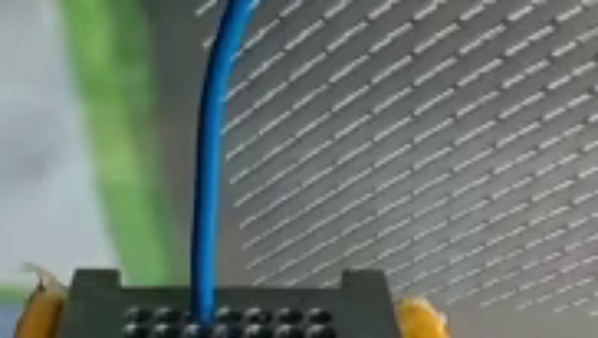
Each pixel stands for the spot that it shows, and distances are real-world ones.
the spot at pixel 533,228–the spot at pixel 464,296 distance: 7.4 cm
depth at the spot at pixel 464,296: 58.4 cm
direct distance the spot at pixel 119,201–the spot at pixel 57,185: 3.8 cm
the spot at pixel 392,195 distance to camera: 52.9 cm
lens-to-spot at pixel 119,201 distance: 56.6 cm
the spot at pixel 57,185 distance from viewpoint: 56.8 cm
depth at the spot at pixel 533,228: 53.1 cm
